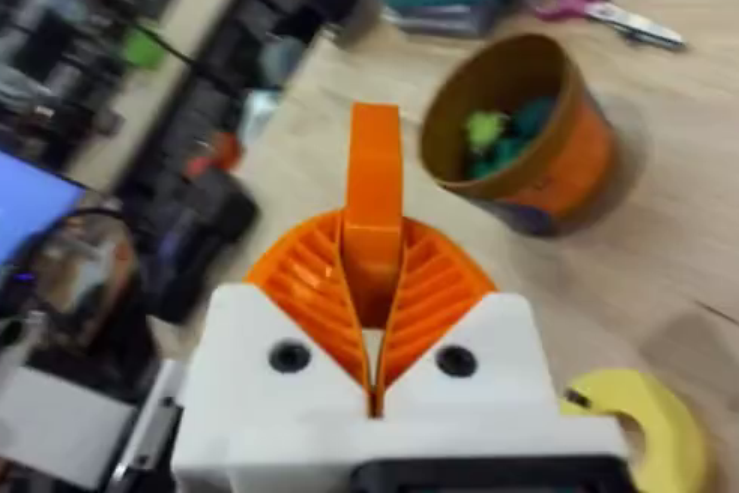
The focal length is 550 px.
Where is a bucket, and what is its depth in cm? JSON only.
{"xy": [538, 191], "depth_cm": 39.7}
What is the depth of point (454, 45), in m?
0.708
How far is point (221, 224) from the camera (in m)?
0.819
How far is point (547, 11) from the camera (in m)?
0.598
